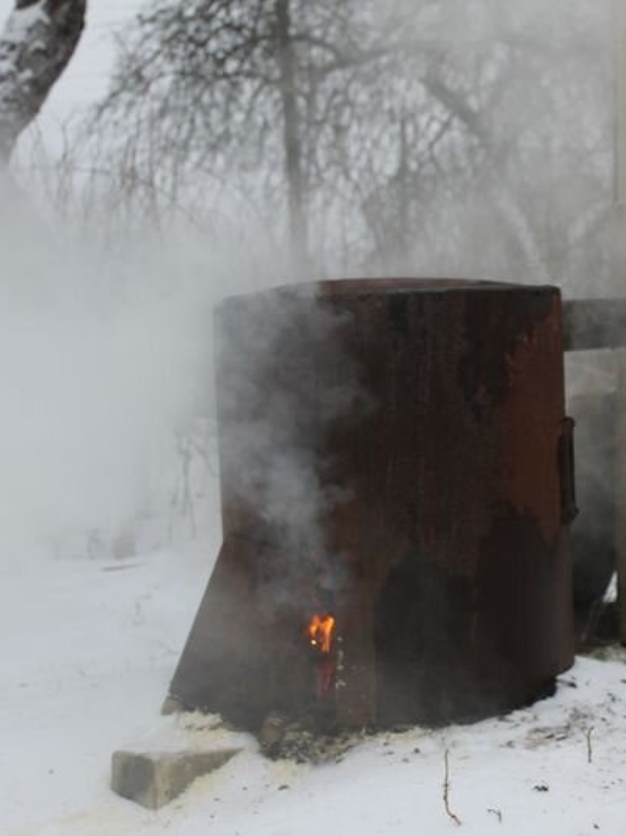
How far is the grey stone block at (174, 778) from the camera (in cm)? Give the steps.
Endpoints: (111, 756), (238, 753)
True size: about 24.9 cm
Apparent size = sqrt((238 - 111)^2 + (756 - 753)^2) = 127 px
Focal length: about 1090 px
Depth = focal length * true size / apparent size = 1090 * 24.9 / 127 = 213.7 cm
